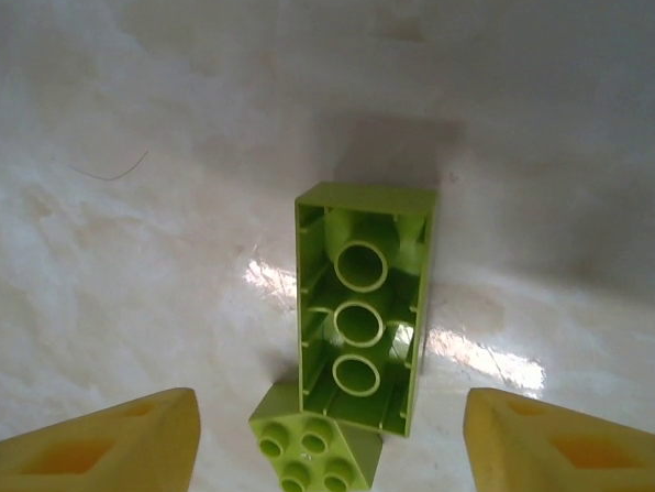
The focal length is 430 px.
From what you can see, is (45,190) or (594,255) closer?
(594,255)

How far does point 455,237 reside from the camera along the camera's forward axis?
0.115 metres

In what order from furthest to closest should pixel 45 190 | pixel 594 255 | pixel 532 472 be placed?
pixel 45 190
pixel 594 255
pixel 532 472

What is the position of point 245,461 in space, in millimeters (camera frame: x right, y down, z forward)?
(-34, 88, 176)

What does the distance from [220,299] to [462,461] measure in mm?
97

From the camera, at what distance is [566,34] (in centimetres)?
9.1

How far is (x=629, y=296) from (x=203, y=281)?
12.5 centimetres

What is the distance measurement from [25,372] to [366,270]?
190mm

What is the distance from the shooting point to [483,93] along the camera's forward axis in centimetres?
10.1

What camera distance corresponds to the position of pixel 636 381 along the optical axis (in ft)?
0.371

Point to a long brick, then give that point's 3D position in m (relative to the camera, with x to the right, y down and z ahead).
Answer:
(363, 307), at (0.009, 0.016, 0.114)

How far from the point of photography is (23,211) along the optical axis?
16.6 cm

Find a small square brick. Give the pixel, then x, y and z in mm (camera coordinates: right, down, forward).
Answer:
[313, 450], at (-4, 61, 129)

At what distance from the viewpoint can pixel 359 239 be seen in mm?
101

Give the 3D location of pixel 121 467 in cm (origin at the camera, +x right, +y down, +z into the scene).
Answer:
(-2.9, 3.2, 6.1)

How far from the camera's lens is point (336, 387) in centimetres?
12.5

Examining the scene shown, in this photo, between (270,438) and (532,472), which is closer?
(532,472)

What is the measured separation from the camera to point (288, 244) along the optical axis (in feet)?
0.435

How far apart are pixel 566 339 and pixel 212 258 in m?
0.109
